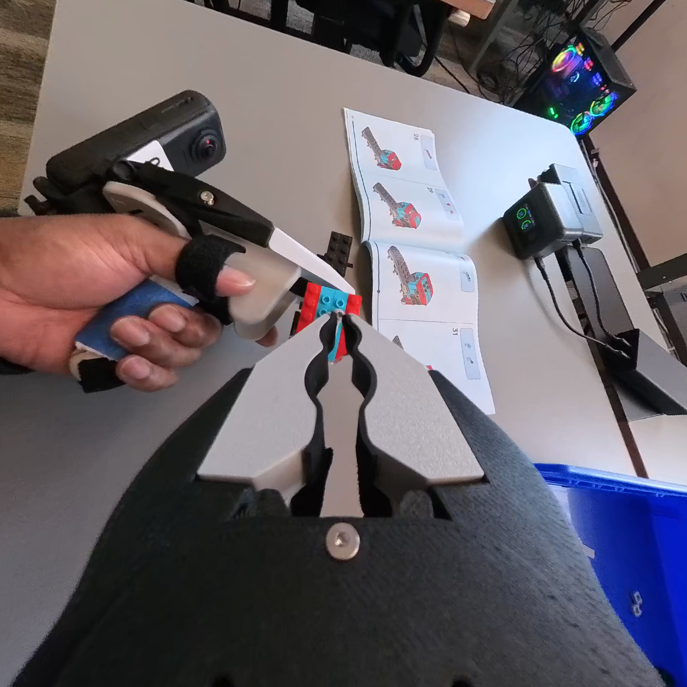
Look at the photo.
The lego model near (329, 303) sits 16.8 centimeters from the camera.
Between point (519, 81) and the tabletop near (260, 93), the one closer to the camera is the tabletop near (260, 93).
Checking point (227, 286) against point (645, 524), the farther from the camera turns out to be point (645, 524).
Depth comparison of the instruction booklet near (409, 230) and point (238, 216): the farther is the instruction booklet near (409, 230).
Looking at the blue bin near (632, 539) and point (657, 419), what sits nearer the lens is the blue bin near (632, 539).
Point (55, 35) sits 26.7 centimeters from the camera.
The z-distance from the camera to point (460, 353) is 30.6 centimeters.
